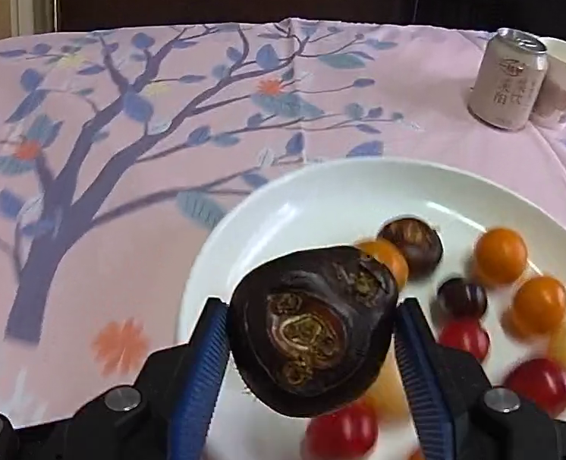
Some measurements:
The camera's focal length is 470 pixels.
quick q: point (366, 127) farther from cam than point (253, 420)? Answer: yes
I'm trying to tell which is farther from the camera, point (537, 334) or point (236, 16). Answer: point (236, 16)
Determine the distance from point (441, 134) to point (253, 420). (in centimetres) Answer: approximately 31.1 centimetres
